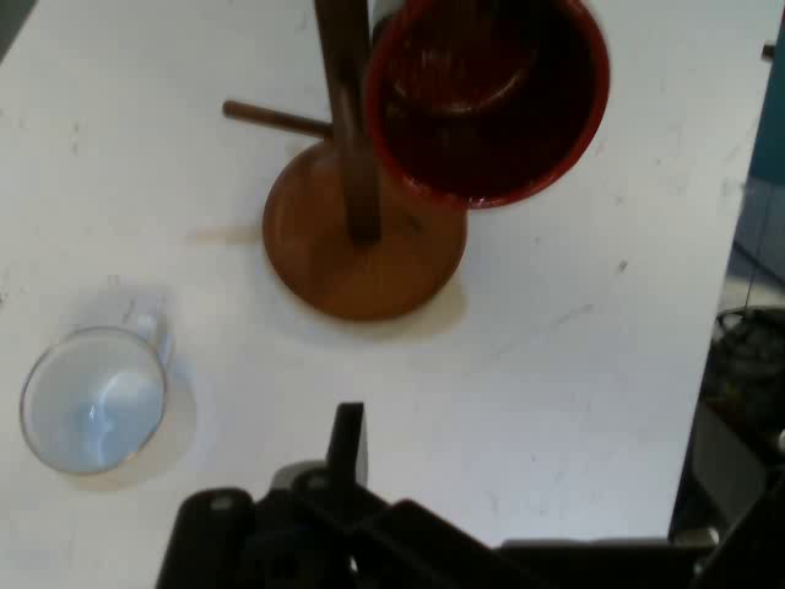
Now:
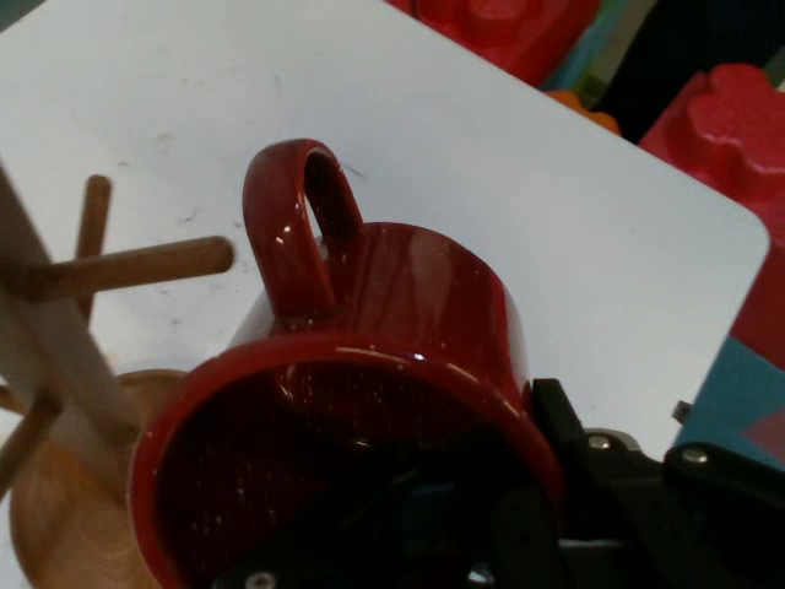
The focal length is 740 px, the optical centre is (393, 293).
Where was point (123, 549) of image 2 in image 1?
[363, 268]
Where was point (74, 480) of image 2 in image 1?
[307, 233]
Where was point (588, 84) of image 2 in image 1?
out of view
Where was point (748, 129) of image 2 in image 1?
out of view
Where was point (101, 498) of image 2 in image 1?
[332, 239]
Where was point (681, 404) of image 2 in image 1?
[765, 47]
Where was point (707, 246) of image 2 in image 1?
out of view
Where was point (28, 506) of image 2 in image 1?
[282, 258]
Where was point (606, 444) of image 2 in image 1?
on the gripper
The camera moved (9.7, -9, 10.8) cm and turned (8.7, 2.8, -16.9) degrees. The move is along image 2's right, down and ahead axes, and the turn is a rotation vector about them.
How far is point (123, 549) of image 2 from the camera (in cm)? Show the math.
Same point in image 1: (363, 268)
Lens distortion: small
Without the rotation = (363, 268) rotated by (-8.7, -2.8, 16.9) degrees = (319, 366)
Disparity in x = 319 - 123 = 196 px
Pixels from centre = 319 - 393 = -74 px
Depth = (focal length · move right - pixels from centre · move ahead) / disparity = (740 · 9.7 - (-74) · 10.8) / 196 = (7178 - (-799.2)) / 196 = 7977.2 / 196 = 40.7 cm
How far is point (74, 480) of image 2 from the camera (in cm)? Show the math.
Same point in image 1: (307, 233)
Lens distortion: small
Without the rotation = (307, 233) rotated by (-8.7, -2.8, 16.9) degrees = (276, 316)
Disparity in x = 276 - 74 = 202 px
Pixels from centre = 276 - 393 = -117 px
Depth = (focal length · move right - pixels from centre · move ahead) / disparity = (740 · 9.7 - (-117) · 10.8) / 202 = (7178 - (-1263.6)) / 202 = 8441.6 / 202 = 41.8 cm
